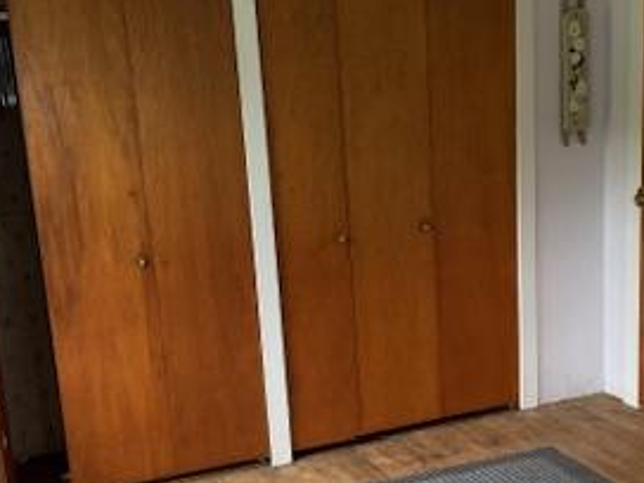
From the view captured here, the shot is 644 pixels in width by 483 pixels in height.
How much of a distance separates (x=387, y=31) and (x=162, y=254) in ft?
3.86

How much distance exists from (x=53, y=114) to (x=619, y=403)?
2598 mm

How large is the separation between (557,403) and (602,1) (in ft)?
5.52

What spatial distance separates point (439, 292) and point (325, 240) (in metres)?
0.54

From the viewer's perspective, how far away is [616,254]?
14.3 feet

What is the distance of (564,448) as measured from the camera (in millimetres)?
3908

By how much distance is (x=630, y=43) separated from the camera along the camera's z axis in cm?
413

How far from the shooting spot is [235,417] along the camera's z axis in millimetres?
3891

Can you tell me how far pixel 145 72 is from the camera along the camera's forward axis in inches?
142

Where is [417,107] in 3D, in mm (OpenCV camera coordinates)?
(368, -505, 3983)

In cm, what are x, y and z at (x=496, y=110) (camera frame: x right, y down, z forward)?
(69, -51, 411)

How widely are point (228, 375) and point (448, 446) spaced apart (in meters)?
0.92

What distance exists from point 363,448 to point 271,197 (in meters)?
1.07

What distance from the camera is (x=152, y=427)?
3.78m

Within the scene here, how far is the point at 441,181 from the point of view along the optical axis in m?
4.07

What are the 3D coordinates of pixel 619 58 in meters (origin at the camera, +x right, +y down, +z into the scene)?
(1.20, -0.73, 4.21)

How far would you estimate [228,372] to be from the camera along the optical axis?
3859 millimetres

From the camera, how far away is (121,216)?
12.0ft
